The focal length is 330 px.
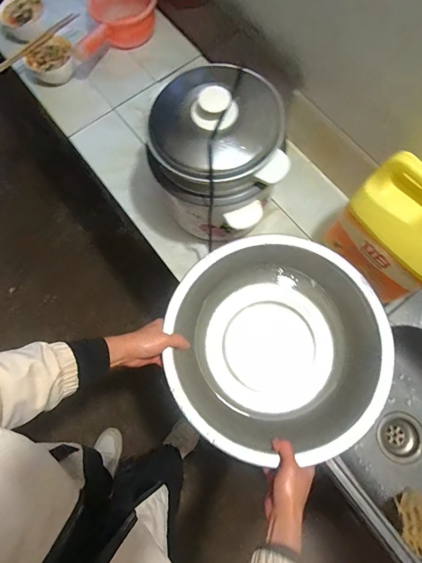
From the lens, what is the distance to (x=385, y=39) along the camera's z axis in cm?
63.1

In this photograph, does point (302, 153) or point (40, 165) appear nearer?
point (302, 153)

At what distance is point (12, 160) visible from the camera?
4.595 feet

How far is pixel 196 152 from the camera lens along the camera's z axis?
498 mm

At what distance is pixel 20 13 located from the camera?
2.881ft

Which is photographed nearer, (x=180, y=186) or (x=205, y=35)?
(x=180, y=186)

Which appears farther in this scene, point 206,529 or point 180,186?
point 206,529

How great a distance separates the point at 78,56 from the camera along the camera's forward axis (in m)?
0.831

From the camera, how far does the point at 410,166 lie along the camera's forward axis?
482 millimetres

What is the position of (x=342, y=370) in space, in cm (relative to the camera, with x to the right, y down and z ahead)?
(24.2, 16.4, 60.5)

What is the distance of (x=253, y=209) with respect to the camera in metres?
0.586

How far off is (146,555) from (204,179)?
0.453 m

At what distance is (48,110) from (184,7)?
46.3 cm

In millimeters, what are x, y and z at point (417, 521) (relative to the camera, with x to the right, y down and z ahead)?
(373, 433, 595)

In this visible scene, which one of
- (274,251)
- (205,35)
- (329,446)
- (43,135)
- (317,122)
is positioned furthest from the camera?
(43,135)

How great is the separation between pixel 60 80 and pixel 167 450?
47.40 inches

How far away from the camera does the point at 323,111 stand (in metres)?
0.718

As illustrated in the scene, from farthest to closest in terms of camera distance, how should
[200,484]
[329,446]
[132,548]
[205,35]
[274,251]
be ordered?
[200,484] → [205,35] → [274,251] → [329,446] → [132,548]

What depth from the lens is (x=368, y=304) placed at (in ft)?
1.953

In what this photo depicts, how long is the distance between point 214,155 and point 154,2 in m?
0.670

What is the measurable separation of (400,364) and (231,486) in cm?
65.2

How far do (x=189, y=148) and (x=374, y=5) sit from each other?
1.514 ft

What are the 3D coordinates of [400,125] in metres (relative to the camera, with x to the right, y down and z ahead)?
(0.393, -0.324, 0.683)
